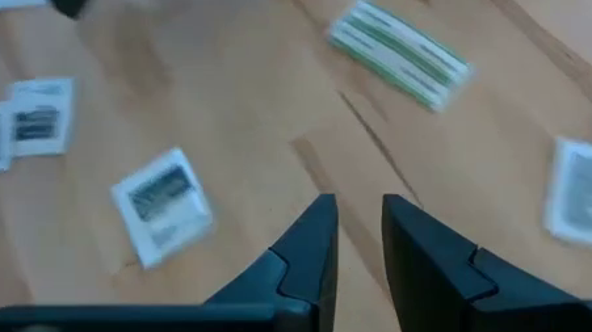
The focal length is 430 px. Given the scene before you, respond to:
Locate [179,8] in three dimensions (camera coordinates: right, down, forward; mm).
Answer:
(-83, -113, 306)

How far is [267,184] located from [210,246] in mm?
48

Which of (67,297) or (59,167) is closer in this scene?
(67,297)

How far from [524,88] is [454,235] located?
20.7 cm

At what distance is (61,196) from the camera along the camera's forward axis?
280 mm

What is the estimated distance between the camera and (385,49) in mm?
268

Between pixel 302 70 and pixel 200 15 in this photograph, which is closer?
pixel 302 70

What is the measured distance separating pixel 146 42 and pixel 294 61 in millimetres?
108

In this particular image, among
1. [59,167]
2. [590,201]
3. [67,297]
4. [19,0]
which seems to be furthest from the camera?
[19,0]

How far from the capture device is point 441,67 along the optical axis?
10.19 inches

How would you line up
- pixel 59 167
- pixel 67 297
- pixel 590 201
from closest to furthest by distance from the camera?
1. pixel 590 201
2. pixel 67 297
3. pixel 59 167

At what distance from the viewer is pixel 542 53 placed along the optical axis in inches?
9.86

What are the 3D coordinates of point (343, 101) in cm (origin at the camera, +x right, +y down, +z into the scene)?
(3.0, -4.0, 26.4)

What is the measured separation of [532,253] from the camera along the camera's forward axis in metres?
0.221

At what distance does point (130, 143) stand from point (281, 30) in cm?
12.3

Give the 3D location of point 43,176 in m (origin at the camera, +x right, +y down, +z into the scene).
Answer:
(-0.161, 0.006, 0.285)

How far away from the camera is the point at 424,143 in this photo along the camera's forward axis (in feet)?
0.814

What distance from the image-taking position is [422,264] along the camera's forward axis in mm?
78

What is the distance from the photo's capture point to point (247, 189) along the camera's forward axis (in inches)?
10.22

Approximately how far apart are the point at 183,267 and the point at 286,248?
192 millimetres

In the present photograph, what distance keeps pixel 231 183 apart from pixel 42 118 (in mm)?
142

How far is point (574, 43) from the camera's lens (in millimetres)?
248

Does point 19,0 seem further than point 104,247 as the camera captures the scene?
Yes
